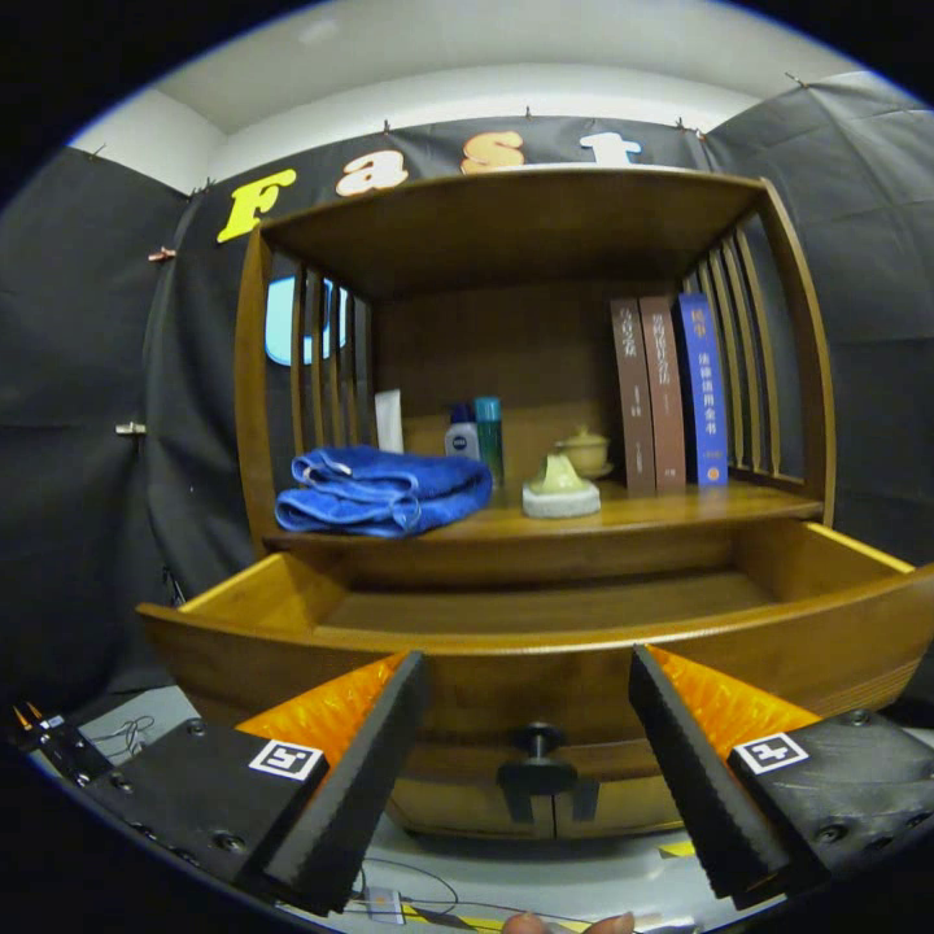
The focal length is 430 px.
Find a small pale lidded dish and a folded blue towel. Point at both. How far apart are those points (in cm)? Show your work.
Small pale lidded dish: at (561, 489), depth ≈ 39.1 cm
Folded blue towel: at (383, 489), depth ≈ 37.4 cm
Gap in the image plane ≈ 16.3 cm
Depth gap = 39.1 - 37.4 = 1.7 cm
Straight-line distance = √(gap in the image plane² + depth gap²) = √(16.3² + 1.7²) = 16.4 cm
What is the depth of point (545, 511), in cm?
38.6
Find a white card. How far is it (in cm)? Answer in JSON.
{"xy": [389, 419], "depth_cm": 60.0}
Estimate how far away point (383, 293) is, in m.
0.60
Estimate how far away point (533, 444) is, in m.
0.67
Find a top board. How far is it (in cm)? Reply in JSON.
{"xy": [519, 214], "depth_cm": 38.3}
